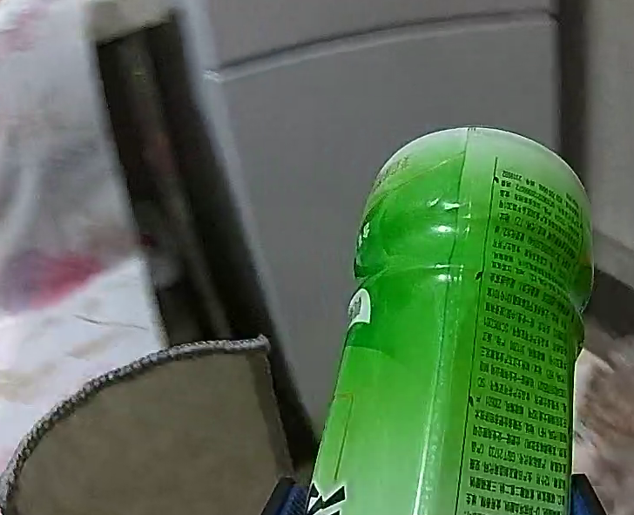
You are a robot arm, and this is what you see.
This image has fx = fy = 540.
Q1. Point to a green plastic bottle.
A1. (459, 423)

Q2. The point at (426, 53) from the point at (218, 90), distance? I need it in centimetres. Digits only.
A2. 25.7

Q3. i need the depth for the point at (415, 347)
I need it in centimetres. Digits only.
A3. 10.6

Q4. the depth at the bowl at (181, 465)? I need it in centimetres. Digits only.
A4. Can't see any bowl

